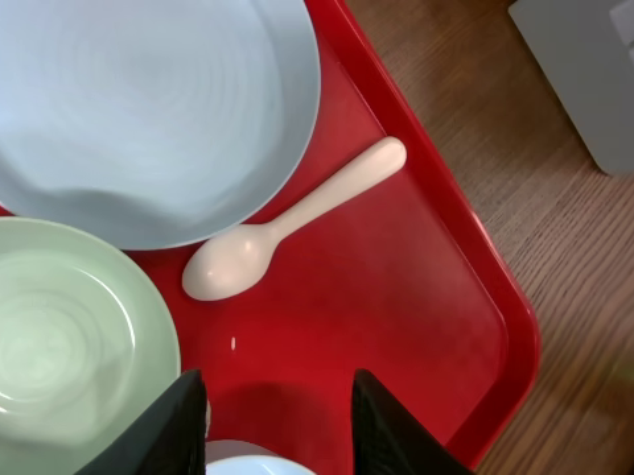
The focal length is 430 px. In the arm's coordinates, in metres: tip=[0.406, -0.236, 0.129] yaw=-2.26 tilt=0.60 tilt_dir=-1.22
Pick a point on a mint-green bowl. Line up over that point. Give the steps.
Mint-green bowl: pixel (5, 345)
Where the gripper would land: (192, 315)
Gap right in the image: about -0.084 m
Gap up in the image: about -0.011 m
Image right, in the arm's axes = (cos(yaw), sin(yaw)) = (cos(-2.26), sin(-2.26)) = (-0.636, -0.772)
Image up, in the arm's axes = (-sin(yaw), cos(yaw)) = (0.772, -0.636)
Move = gap right * image right + gap up * image up = -0.084 * (-0.636, -0.772) + (-0.011) * (0.772, -0.636) = (0.045, 0.072) m
Target = tip + move = (0.406, -0.236) + (0.045, 0.072) = (0.451, -0.164) m
Distance to move = sqrt(0.045^2 + 0.072^2) = 0.085 m
Lined up already (within 0.02 m)? 0.085 >= 0.02, so no
